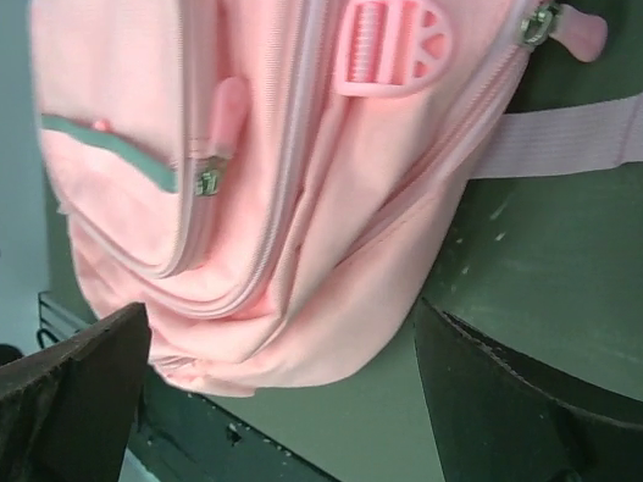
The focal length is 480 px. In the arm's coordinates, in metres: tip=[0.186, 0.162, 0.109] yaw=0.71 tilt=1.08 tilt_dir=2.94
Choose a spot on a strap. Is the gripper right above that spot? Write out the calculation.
Strap: pixel (605, 136)
Where the gripper would land: (423, 281)
Offset right in the picture ≈ 0.056 m
Offset up in the picture ≈ 0.057 m
Picture right, in the arm's axes = (cos(yaw), sin(yaw)) = (cos(0.71), sin(0.71)) = (0.758, 0.652)
Picture up, in the arm's axes = (-sin(yaw), cos(yaw)) = (-0.652, 0.758)
Move = offset right * picture right + offset up * picture up = 0.056 * (0.758, 0.652) + 0.057 * (-0.652, 0.758) = (0.005, 0.080) m
New position = tip + move = (0.186, 0.162) + (0.005, 0.080) = (0.191, 0.242) m
Length of the move = sqrt(0.005^2 + 0.080^2) = 0.080 m
Lined up (within 0.02 m)? 0.080 >= 0.02, so no
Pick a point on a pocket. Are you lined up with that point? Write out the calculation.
Pocket: pixel (144, 106)
Where the gripper would land: (423, 281)
Offset right in the picture ≈ -0.096 m
Offset up in the picture ≈ 0.074 m
Picture right, in the arm's axes = (cos(yaw), sin(yaw)) = (cos(0.71), sin(0.71)) = (0.758, 0.652)
Picture up, in the arm's axes = (-sin(yaw), cos(yaw)) = (-0.652, 0.758)
Move = offset right * picture right + offset up * picture up = -0.096 * (0.758, 0.652) + 0.074 * (-0.652, 0.758) = (-0.121, -0.007) m
New position = tip + move = (0.186, 0.162) + (-0.121, -0.007) = (0.065, 0.155) m
Length of the move = sqrt((-0.121)^2 + (-0.007)^2) = 0.121 m
Lined up (within 0.02 m)? 0.121 >= 0.02, so no
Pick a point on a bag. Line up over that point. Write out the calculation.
Bag: pixel (269, 118)
Where the gripper would land: (423, 281)
Offset right in the picture ≈ -0.031 m
Offset up in the picture ≈ 0.064 m
Picture right, in the arm's axes = (cos(yaw), sin(yaw)) = (cos(0.71), sin(0.71)) = (0.758, 0.652)
Picture up, in the arm's axes = (-sin(yaw), cos(yaw)) = (-0.652, 0.758)
Move = offset right * picture right + offset up * picture up = -0.031 * (0.758, 0.652) + 0.064 * (-0.652, 0.758) = (-0.065, 0.028) m
New position = tip + move = (0.186, 0.162) + (-0.065, 0.028) = (0.121, 0.190) m
Length of the move = sqrt((-0.065)^2 + 0.028^2) = 0.071 m
Lined up before the move (within 0.02 m)? 0.071 >= 0.02, so no
